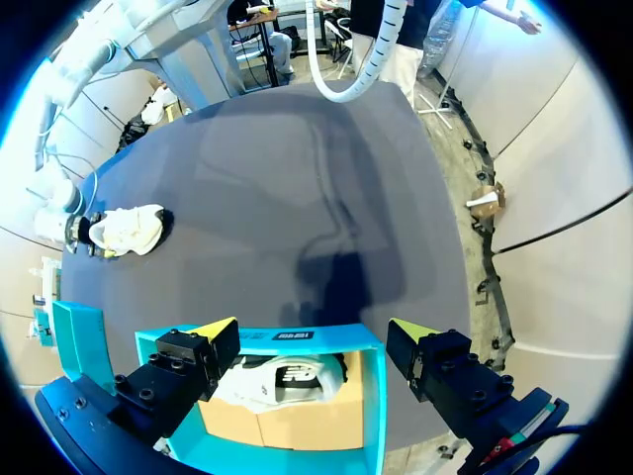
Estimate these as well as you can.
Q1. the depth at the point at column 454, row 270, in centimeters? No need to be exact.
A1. 35

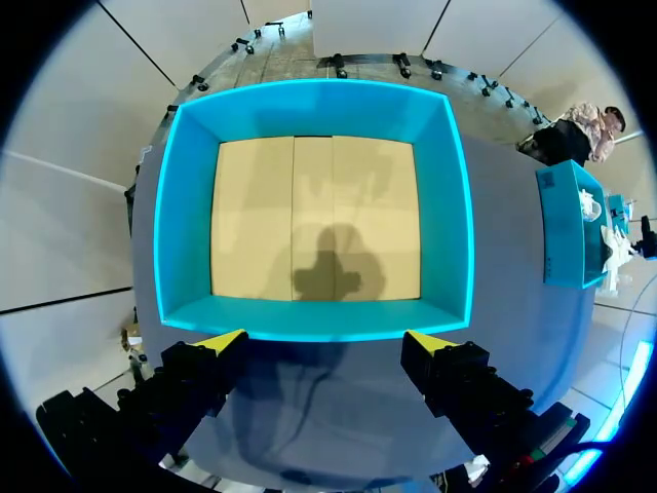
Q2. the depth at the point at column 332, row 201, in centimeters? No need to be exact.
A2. 34

